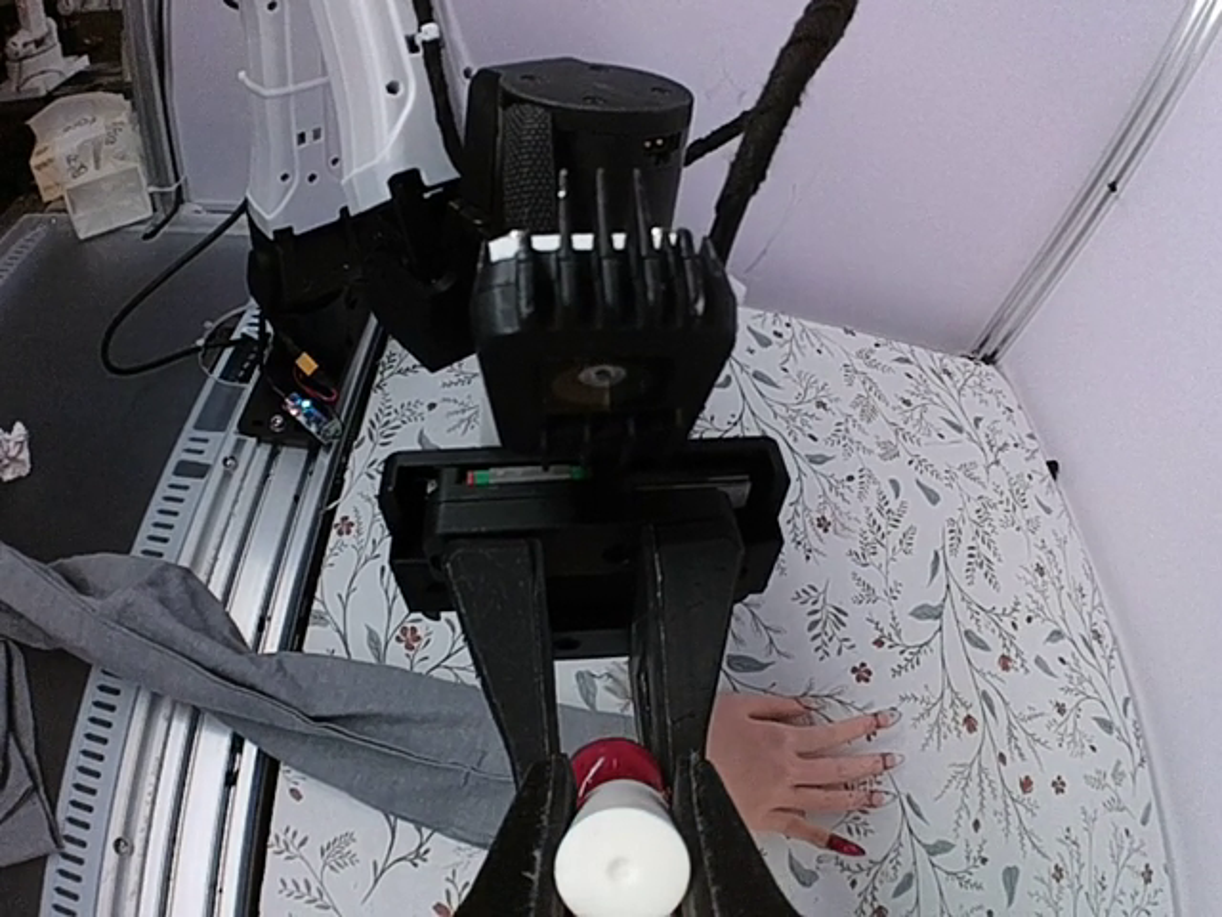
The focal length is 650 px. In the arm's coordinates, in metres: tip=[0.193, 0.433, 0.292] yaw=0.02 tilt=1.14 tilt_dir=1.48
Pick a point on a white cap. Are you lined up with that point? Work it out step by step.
White cap: pixel (621, 858)
Spot straight below the gripper: (508, 867)
Offset right in the picture ≈ -0.006 m (measured in the arm's xy plane; from this camera angle, the point appears right of the landing spot)
Offset up in the picture ≈ -0.014 m
Picture right, in the arm's axes = (cos(yaw), sin(yaw)) = (cos(0.02), sin(0.02)) = (1.000, 0.020)
Picture up, in the arm's axes = (-sin(yaw), cos(yaw)) = (-0.020, 1.000)
Move = offset right * picture right + offset up * picture up = -0.006 * (1.000, 0.020) + (-0.014) * (-0.020, 1.000) = (-0.006, -0.014) m
New position = tip + move = (0.193, 0.433) + (-0.006, -0.014) = (0.187, 0.419) m
Distance to move = sqrt((-0.006)^2 + (-0.014)^2) = 0.015 m
Lined up (within 0.02 m)? 0.015 < 0.02, so yes
